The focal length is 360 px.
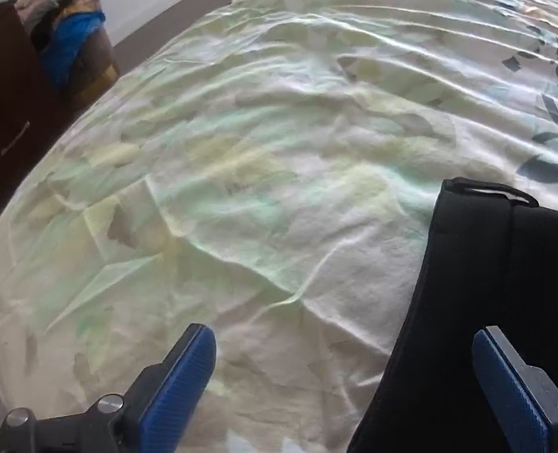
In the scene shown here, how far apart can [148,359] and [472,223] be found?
170mm

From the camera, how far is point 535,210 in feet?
0.45

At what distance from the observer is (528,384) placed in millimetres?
68

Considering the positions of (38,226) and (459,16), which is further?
(459,16)

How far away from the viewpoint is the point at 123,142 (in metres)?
0.28

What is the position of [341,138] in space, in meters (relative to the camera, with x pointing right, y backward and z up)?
(0.043, -0.249, 0.062)

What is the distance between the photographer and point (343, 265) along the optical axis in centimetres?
18.9

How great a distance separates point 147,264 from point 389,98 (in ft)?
0.71

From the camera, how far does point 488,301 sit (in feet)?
0.39

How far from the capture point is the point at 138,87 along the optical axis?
1.097 ft

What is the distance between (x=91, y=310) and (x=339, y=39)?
0.32 m

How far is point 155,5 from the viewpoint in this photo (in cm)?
155.1

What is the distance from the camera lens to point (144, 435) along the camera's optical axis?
0.216ft

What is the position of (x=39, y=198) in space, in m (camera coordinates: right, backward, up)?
(-0.213, -0.270, 0.025)

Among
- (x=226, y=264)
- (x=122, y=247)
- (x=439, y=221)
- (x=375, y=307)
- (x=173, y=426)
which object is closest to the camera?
(x=173, y=426)

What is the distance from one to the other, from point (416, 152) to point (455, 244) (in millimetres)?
118

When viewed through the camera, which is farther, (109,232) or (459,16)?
(459,16)

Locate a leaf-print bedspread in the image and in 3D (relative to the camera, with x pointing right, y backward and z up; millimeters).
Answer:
(288, 124), at (5, -264, 76)
